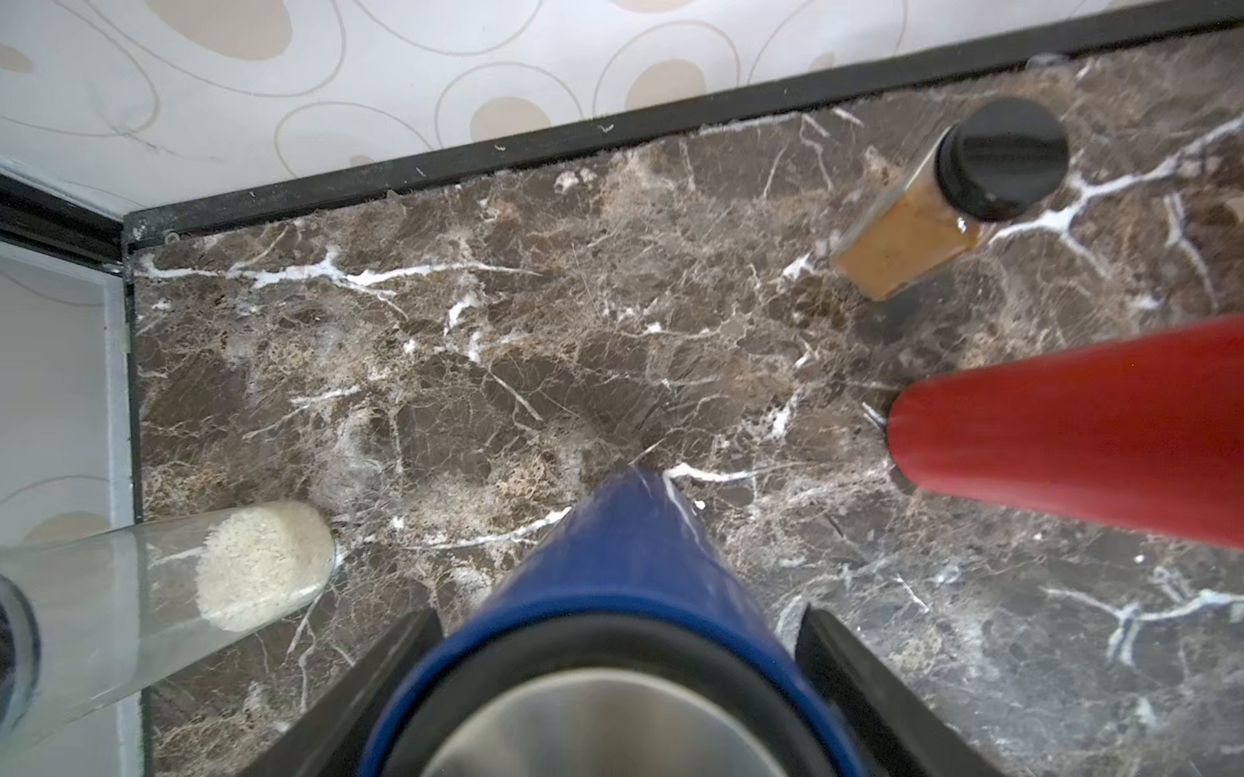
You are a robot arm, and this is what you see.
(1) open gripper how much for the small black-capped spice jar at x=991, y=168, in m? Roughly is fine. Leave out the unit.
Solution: 0.04
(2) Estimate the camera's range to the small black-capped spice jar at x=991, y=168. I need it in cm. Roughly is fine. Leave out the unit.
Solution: 17
